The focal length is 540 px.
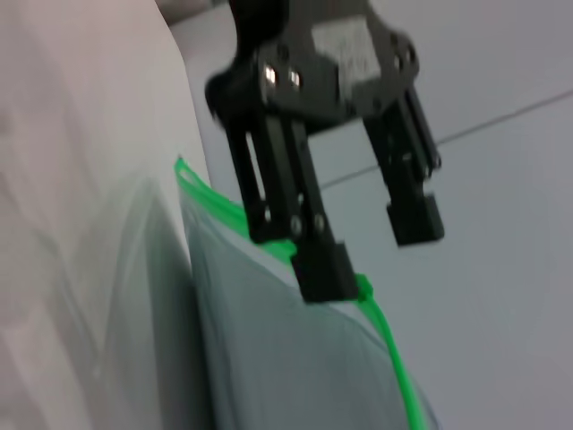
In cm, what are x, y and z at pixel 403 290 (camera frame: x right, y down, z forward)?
(10.4, 7.0, 50.9)

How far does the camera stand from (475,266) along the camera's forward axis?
1.647 feet

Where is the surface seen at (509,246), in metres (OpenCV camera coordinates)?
(0.199, 0.028, 0.500)

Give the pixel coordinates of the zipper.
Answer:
(394, 359)

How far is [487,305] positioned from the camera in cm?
47.8

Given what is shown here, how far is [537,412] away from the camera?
410 mm

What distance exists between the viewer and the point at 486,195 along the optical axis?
0.536 meters

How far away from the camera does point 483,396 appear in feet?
1.423

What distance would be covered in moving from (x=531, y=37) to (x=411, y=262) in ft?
1.023

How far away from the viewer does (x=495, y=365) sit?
1.462 ft

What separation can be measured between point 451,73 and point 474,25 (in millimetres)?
78

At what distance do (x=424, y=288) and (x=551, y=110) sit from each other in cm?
23.6

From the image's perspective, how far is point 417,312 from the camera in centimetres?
49.4

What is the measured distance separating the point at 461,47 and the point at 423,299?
317mm

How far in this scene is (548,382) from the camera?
1.382 feet
